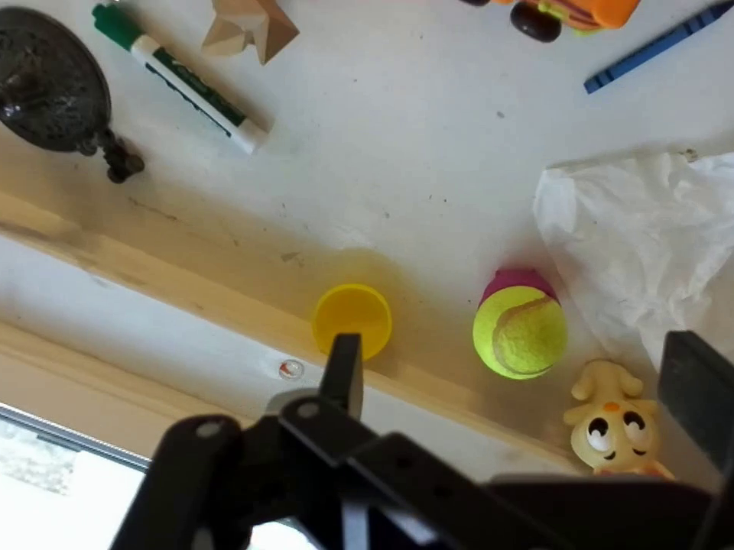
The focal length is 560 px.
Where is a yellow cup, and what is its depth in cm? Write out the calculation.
Position in the image: (353, 306)
Endpoints: (314, 314), (392, 326)
Size in the image = √((392 − 314)² + (326 − 314)²) = 79 px
Real size ≈ 5.8 cm
Distance = focal length × real size / size in the image = 560 × 5.8 / 79 = 41.1 cm
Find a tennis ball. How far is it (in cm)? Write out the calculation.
Position in the image: (519, 319)
Endpoints: (473, 332), (567, 332)
Size in the image = 567 − 473 = 94 px
Real size ≈ 6.0 cm
Distance = focal length × real size / size in the image = 560 × 6.0 / 94 = 35.7 cm
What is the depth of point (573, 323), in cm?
43.5
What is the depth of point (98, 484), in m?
0.43
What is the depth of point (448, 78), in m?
0.35
